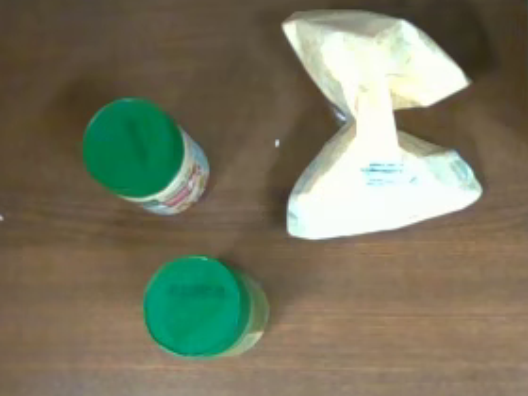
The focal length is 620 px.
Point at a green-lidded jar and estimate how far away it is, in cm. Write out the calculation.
Position in the image: (204, 298)
Endpoints: (206, 257), (206, 357)
Span in pixels = 357 - 257 = 100 px
Real span: about 6.3 cm
Depth = focal length * real span / span in pixels = 620 * 6.3 / 100 = 39.1 cm
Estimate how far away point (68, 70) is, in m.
0.530
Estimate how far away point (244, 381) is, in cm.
46.2
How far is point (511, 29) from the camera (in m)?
0.479
